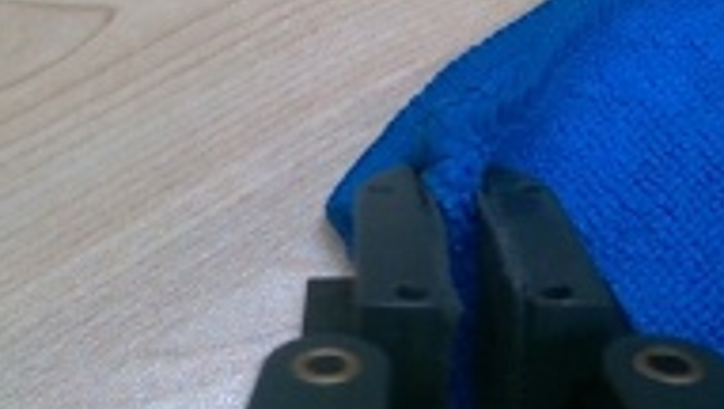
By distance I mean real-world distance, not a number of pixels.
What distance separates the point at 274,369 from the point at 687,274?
0.05m

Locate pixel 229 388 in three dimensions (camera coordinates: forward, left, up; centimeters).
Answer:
(10.5, 1.7, -2.3)

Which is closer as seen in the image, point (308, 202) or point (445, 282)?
point (445, 282)

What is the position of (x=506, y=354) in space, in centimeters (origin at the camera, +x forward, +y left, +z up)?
(7.7, -1.3, -1.4)

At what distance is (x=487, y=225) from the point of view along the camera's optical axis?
8.8cm

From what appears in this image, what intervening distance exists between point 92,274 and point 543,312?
2.49 inches

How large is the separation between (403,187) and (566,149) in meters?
0.02

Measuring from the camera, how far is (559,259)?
8.0 cm

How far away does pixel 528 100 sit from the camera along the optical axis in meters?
0.11

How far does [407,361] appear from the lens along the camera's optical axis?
7.5cm

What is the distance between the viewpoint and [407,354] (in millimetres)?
75

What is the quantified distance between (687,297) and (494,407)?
3.0cm

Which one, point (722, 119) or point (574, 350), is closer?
point (574, 350)

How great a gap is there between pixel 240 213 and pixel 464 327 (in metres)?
0.04

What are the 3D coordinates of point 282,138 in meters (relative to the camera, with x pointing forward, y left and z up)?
(0.121, 0.012, 0.010)

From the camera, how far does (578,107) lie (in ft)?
0.35

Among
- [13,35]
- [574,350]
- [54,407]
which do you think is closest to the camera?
[574,350]

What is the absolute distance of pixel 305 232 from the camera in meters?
0.12

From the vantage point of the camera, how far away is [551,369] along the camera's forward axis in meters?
0.07

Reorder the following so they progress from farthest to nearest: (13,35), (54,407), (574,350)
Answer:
(13,35) > (54,407) > (574,350)

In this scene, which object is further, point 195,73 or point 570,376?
point 195,73

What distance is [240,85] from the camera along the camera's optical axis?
0.12 meters
